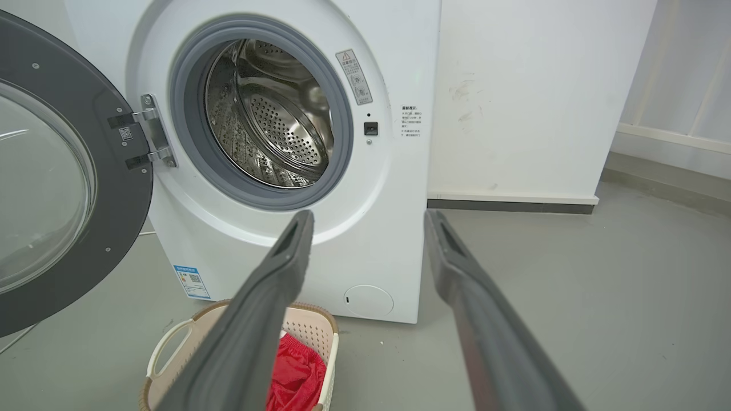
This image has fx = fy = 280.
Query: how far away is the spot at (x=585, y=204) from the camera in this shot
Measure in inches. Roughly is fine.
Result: The depth is 41in.
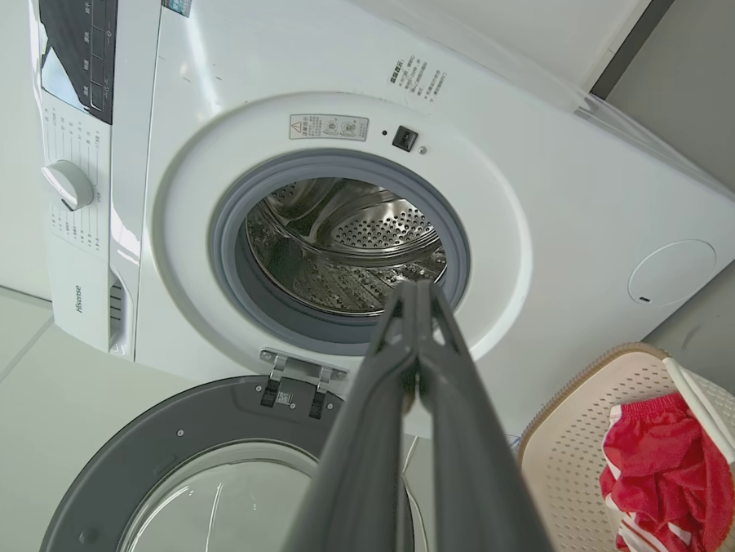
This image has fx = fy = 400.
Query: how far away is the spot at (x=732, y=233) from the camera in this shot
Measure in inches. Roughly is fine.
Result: The depth is 18in.
